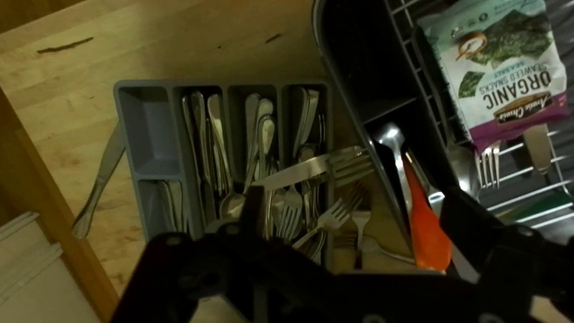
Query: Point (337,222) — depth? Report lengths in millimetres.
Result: It's about 408 mm away.
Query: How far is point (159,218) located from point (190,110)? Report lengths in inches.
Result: About 6.8 in apart.
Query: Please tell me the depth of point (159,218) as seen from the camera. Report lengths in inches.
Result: 18.6 in, roughly.
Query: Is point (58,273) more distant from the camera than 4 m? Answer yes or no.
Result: no
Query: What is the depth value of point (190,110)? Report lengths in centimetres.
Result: It's 40.4 cm away.
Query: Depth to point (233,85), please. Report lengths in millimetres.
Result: Estimated at 374 mm.
